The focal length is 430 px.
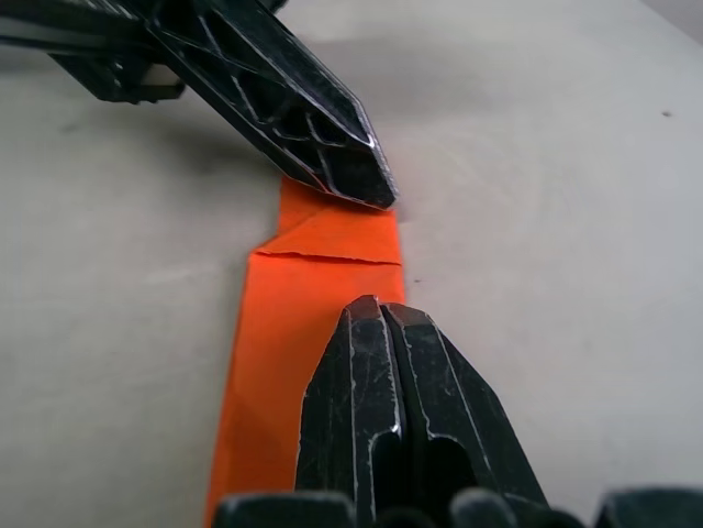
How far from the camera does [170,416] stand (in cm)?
9.7

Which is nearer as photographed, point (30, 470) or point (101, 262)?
point (30, 470)

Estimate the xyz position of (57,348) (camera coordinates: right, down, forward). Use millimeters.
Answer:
(-72, 21, 103)

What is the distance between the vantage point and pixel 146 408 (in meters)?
0.097

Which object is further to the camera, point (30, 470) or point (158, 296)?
point (158, 296)

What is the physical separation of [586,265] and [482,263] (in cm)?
3.1

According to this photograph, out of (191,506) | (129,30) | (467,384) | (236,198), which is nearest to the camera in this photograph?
(467,384)

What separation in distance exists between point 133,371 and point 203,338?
1.7 centimetres

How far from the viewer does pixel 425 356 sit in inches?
2.77

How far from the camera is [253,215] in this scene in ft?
0.430

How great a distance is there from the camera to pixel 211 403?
0.099 metres

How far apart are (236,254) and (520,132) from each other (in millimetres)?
108

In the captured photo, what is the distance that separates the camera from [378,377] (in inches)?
2.58

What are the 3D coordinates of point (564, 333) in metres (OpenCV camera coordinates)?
(0.054, 0.019, 0.111)

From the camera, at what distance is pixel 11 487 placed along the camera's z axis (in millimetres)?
87

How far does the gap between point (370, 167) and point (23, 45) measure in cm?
8.8

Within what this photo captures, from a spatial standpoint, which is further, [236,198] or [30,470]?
[236,198]

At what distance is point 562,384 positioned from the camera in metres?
0.103

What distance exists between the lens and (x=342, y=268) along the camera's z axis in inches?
4.64

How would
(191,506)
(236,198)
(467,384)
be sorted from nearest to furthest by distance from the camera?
(467,384), (191,506), (236,198)

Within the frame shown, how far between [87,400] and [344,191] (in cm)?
8.3

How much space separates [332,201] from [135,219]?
0.190 feet

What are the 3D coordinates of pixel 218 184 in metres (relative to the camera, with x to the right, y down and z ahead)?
(-0.043, -0.025, 0.136)
